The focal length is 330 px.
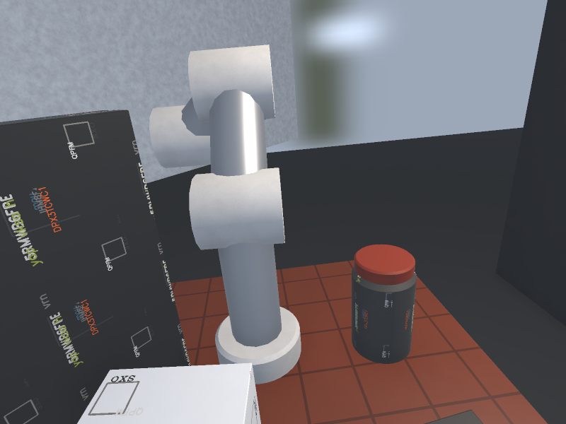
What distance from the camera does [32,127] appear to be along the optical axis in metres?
0.225

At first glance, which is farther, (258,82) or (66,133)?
(258,82)

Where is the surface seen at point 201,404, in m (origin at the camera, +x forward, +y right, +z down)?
(0.241, -0.059, 0.142)

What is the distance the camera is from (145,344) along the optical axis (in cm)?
32.5

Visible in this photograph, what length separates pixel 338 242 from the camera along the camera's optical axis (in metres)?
2.035

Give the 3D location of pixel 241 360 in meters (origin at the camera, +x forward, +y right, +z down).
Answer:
(0.339, -0.043, 0.153)

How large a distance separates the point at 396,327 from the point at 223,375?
17.9 centimetres

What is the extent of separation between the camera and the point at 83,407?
11.35 inches

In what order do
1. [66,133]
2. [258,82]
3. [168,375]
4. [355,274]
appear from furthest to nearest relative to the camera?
1. [355,274]
2. [258,82]
3. [168,375]
4. [66,133]

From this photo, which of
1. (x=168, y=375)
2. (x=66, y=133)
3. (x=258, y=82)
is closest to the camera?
(x=66, y=133)

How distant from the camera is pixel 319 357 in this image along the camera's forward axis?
37.7 cm

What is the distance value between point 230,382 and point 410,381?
0.195m

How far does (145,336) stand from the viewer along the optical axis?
0.323 meters

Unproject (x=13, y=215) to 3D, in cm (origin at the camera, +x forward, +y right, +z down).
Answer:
(22.6, -18.5, 0.2)

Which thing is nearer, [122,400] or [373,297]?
[122,400]

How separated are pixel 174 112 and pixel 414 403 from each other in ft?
1.310

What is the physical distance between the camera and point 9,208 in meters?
0.223

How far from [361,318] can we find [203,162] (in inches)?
10.11

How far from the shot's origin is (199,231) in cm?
29.2

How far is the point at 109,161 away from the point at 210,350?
254mm

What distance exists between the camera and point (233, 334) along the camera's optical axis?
366 millimetres

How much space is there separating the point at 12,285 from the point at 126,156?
0.124 meters
